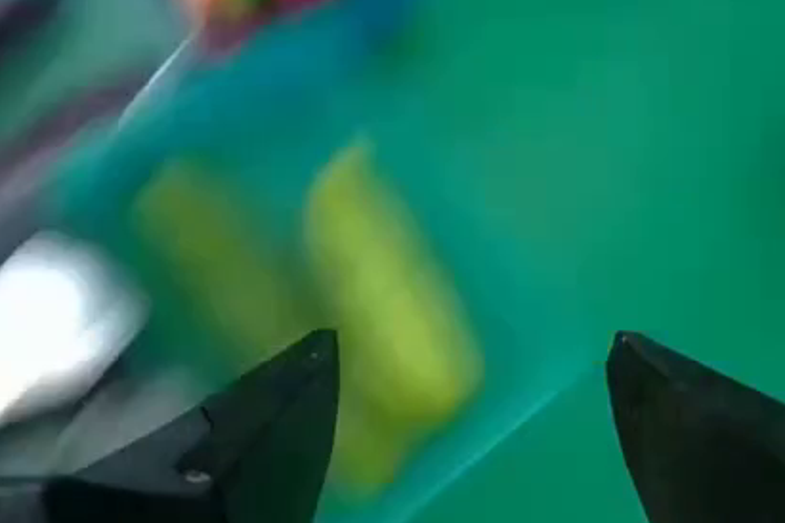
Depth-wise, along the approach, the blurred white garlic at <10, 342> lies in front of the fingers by 10.4 cm.
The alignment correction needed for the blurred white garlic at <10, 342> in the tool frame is 15.4 cm left and 5.3 cm down.
